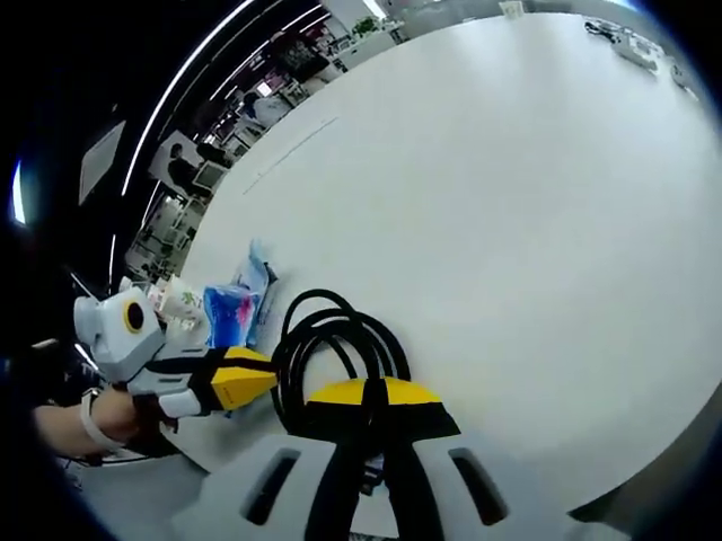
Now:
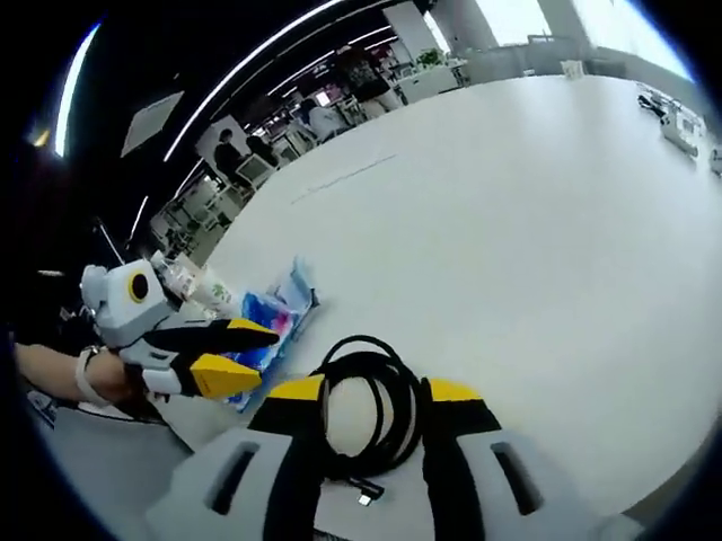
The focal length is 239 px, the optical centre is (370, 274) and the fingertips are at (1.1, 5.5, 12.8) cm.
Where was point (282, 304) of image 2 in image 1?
[244, 291]
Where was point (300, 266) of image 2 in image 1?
[257, 248]
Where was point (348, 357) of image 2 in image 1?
[304, 323]
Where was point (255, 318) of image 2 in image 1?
[219, 312]
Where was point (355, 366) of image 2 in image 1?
[315, 332]
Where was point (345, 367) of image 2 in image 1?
[306, 336]
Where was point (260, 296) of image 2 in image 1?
[220, 288]
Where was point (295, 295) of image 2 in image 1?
[254, 277]
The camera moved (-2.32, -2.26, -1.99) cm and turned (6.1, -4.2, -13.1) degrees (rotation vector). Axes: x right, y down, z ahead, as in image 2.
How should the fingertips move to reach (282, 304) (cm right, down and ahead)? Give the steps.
Match in image 1: (244, 291)
Lens distortion: too large to triangulate
Estimated depth ≈ 25.2 cm
Right of the camera ≈ -9.9 cm
Down from the camera ≈ 3.3 cm
From the fingertips = (right, down, depth) - fingertips = (-9.9, 3.3, 25.2) - (1.1, 5.5, 12.8) = (-11.0, -2.2, 12.4) cm
Between the fingers? no
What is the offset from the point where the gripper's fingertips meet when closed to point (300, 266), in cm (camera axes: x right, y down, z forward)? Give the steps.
Match in image 1: (257, 248)
Lens distortion: too large to triangulate
Estimated depth ≈ 29.7 cm
Right of the camera ≈ -9.0 cm
Down from the camera ≈ -1.1 cm
From the fingertips = (right, down, depth) - fingertips = (-9.0, -1.1, 29.7) - (1.1, 5.5, 12.8) = (-10.1, -6.6, 16.9) cm
Between the fingers? no
